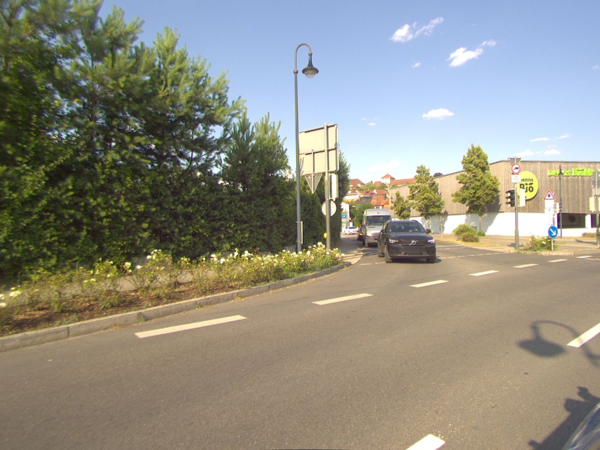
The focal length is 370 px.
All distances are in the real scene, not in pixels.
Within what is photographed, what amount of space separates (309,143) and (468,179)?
30516 mm

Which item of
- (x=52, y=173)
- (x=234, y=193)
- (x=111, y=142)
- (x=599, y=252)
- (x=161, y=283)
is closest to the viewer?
(x=161, y=283)

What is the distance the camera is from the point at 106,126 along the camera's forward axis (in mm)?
8833

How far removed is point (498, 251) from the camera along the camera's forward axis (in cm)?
1821

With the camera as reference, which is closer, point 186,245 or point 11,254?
point 11,254

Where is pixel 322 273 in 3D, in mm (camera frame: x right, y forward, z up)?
(630, 10440, -1317)

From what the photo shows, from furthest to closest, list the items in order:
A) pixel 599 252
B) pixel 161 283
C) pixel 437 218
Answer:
pixel 437 218
pixel 599 252
pixel 161 283

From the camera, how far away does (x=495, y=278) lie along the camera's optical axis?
31.7ft

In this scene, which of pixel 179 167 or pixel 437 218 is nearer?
pixel 179 167

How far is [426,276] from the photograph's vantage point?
10134 millimetres

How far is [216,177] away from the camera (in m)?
11.7

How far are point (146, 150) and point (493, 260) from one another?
12.6 metres

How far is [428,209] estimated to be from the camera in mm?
49765

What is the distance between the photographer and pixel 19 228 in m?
7.55

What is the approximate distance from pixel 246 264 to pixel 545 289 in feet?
21.9

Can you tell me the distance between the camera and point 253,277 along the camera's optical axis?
841 centimetres

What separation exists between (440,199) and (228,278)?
5046 centimetres

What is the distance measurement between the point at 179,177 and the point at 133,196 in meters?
1.58

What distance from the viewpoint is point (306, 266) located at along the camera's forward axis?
10.1 metres

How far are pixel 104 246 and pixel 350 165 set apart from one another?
57.4 feet

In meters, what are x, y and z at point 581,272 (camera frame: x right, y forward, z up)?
(8.48, 11.01, -1.38)

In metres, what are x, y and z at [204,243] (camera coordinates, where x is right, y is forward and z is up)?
(-2.88, 11.34, -0.54)

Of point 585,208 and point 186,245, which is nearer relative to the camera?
point 186,245
